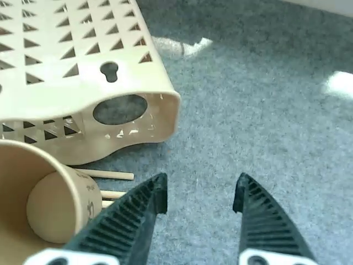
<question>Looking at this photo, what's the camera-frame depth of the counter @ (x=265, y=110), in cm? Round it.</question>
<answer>Relative to the camera, the counter @ (x=265, y=110) sits at a depth of 25 cm.</answer>
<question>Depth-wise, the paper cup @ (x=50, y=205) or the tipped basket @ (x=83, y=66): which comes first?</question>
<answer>Between the paper cup @ (x=50, y=205) and the tipped basket @ (x=83, y=66), the lens is nearest to the tipped basket.</answer>
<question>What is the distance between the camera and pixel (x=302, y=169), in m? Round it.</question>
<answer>The depth of pixel (x=302, y=169) is 0.23 m.</answer>
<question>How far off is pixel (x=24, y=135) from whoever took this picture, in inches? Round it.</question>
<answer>The camera sees pixel (x=24, y=135) at a depth of 8 in.</answer>
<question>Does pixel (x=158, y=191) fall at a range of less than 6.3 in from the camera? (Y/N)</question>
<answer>Y</answer>
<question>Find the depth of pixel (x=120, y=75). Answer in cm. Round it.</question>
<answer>The distance from the camera to pixel (x=120, y=75) is 15 cm.</answer>
